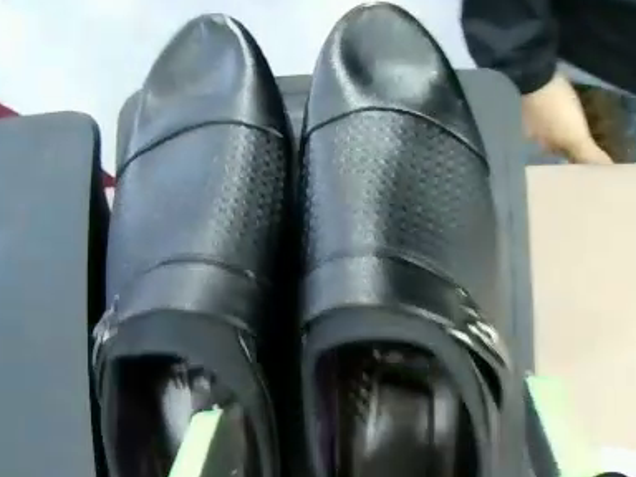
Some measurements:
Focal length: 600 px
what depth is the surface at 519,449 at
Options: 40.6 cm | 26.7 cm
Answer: 26.7 cm
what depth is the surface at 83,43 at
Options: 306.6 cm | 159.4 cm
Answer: 159.4 cm
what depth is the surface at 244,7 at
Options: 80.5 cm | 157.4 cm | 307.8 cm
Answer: 157.4 cm
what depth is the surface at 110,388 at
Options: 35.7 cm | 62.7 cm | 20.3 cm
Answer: 20.3 cm
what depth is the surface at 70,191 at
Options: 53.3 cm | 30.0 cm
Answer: 30.0 cm
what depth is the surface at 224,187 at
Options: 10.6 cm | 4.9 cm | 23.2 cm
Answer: 23.2 cm
